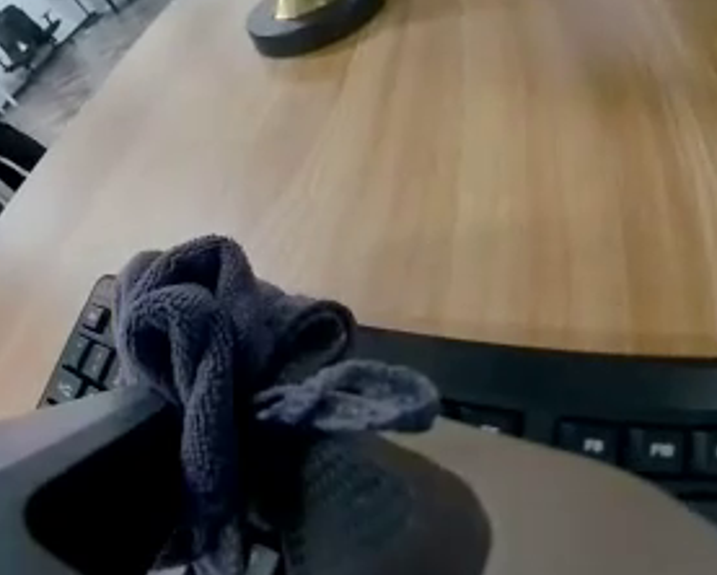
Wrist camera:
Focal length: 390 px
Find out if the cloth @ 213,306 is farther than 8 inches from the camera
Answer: no
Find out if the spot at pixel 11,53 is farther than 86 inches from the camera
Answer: yes
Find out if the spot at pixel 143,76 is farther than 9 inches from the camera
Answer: yes
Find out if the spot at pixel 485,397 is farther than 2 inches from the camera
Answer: yes
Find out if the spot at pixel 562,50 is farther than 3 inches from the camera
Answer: yes
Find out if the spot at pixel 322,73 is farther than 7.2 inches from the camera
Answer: yes
